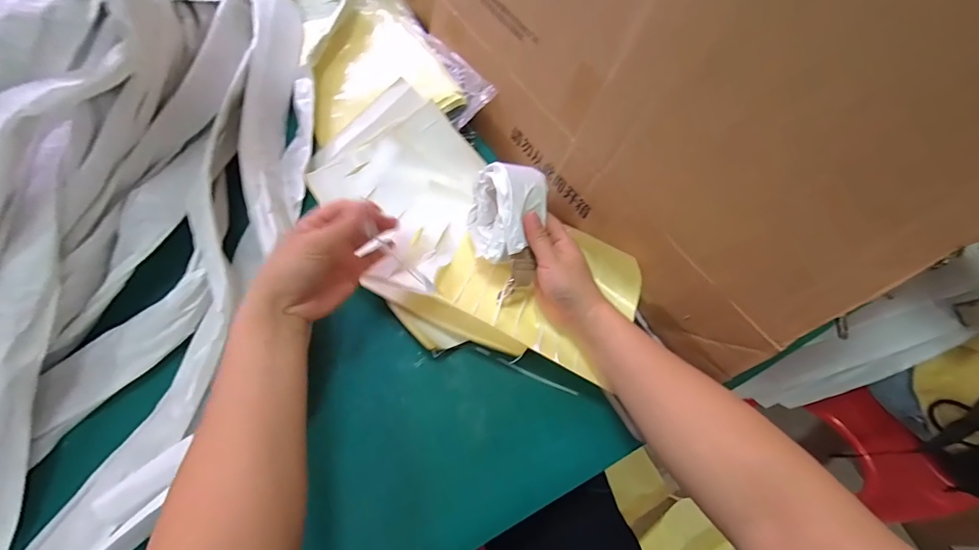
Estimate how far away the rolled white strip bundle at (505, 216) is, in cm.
44.0
